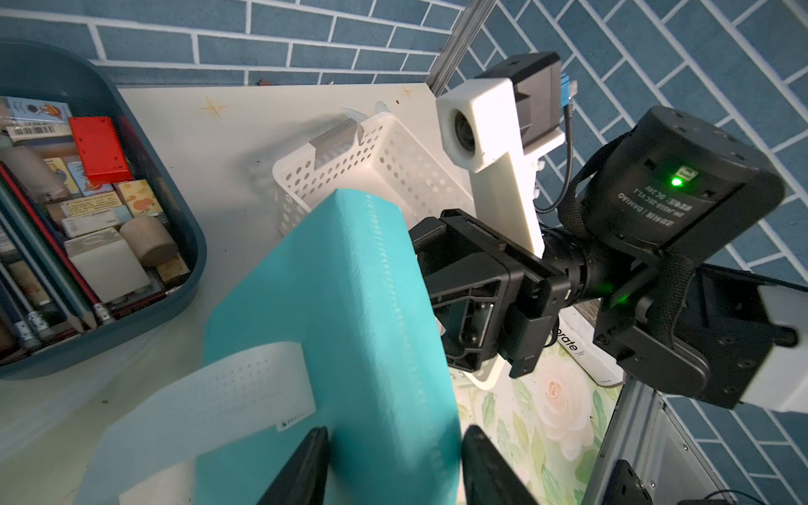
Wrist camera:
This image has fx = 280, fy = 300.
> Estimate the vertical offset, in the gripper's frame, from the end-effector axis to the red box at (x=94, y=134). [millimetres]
up 77 millimeters
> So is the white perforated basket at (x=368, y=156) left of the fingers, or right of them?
left
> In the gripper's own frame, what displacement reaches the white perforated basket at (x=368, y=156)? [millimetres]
left 40 millimeters / up 38 millimeters / forward 395 millimeters
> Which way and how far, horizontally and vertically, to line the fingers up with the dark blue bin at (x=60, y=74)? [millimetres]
left 295 millimeters / up 121 millimeters
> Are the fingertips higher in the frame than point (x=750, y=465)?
yes
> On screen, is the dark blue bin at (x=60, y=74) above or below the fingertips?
above
